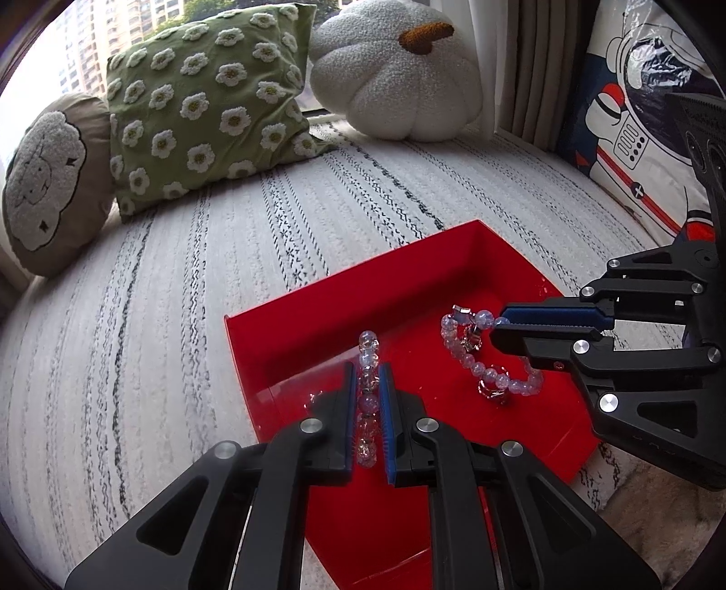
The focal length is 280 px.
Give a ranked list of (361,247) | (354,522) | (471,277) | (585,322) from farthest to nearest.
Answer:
(361,247) → (471,277) → (354,522) → (585,322)

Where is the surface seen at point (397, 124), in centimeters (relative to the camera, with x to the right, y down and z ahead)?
(6.0, -29.6, 39.6)

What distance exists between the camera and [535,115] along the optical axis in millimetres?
449

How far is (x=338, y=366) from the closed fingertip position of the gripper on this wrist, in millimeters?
64

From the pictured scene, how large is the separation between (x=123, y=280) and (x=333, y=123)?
1.711 feet

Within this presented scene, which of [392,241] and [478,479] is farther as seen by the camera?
[392,241]

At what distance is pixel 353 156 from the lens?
16.03 inches

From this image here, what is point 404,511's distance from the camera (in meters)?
0.130

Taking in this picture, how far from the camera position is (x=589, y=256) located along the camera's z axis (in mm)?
261

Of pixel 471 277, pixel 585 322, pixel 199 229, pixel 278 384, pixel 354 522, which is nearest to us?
pixel 585 322

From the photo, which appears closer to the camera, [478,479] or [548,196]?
[478,479]

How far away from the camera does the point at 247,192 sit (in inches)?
13.91

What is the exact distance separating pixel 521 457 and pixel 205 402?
0.201 metres

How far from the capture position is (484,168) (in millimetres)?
385

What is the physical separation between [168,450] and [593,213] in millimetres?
615

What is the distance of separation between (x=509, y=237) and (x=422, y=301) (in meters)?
0.149

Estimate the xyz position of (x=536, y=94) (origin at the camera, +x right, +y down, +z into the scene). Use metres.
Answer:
(0.399, -0.475, 0.411)

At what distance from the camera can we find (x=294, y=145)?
384 millimetres

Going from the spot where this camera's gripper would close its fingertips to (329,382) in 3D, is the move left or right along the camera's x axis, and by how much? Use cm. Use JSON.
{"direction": "left", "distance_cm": 2.2}

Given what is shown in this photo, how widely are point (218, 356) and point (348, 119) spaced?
442 millimetres

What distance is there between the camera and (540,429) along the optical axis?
0.500 ft

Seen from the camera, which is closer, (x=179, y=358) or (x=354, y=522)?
(x=354, y=522)

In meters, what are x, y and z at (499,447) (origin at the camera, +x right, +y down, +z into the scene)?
(0.041, 0.043, 0.067)

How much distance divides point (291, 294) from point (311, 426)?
101 mm

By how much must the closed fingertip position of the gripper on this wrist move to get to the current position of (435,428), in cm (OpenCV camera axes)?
(2.3, 0.4, -5.3)

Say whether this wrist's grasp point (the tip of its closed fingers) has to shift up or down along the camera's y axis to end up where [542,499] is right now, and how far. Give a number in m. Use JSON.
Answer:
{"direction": "down", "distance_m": 0.018}

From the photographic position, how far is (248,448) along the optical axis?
7.3 cm
